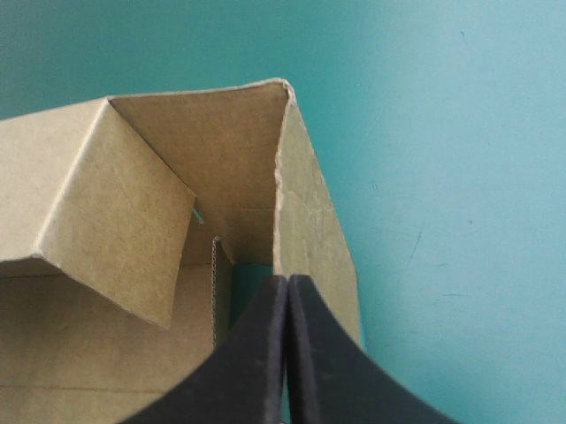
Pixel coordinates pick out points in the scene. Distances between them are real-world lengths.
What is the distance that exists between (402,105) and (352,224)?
4.44 inches

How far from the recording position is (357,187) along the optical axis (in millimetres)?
356

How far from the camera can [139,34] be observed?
1.684 feet

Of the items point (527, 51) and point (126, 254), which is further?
point (527, 51)

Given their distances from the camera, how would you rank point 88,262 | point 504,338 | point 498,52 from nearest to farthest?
point 88,262
point 504,338
point 498,52

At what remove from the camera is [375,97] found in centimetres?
38.3

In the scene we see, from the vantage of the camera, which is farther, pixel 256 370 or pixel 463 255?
pixel 463 255

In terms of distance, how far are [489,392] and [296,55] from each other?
1.057 feet

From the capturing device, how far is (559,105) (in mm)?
331

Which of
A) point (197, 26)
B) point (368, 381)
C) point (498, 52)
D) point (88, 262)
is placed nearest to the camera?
point (368, 381)

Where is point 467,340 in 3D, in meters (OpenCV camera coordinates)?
(0.122, 0.098, 0.291)

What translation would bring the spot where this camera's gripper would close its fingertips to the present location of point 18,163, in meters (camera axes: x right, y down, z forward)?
(-0.114, -0.044, 0.065)

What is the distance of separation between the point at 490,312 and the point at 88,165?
0.857 feet

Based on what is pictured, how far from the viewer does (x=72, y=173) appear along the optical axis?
176 millimetres

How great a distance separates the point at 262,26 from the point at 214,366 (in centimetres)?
43.0

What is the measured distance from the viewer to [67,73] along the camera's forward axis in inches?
20.69

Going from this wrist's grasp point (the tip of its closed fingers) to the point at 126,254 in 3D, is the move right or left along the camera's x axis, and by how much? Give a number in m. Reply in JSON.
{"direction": "left", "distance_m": 0.072}

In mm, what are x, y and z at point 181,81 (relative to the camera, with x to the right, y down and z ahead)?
(-106, -116, 463)

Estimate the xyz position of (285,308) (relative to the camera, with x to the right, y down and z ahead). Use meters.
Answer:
(0.001, 0.027, 0.099)

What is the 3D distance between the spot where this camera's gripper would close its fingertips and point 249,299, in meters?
0.219

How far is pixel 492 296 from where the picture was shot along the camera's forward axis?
0.972 ft

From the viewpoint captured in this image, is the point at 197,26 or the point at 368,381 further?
the point at 197,26

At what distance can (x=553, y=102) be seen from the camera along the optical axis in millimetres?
333

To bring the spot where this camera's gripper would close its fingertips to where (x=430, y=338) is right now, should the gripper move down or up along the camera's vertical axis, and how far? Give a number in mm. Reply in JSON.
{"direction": "down", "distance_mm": 68}

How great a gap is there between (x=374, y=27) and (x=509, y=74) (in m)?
0.127

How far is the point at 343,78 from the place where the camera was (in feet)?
1.316

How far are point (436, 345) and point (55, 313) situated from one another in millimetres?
288
